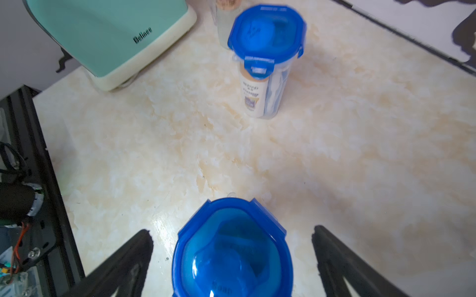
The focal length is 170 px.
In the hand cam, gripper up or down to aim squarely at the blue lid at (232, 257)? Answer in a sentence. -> Go down to aim at the blue lid at (232, 257).
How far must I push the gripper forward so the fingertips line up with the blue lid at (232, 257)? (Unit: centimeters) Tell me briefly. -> Close to 0.9 cm.
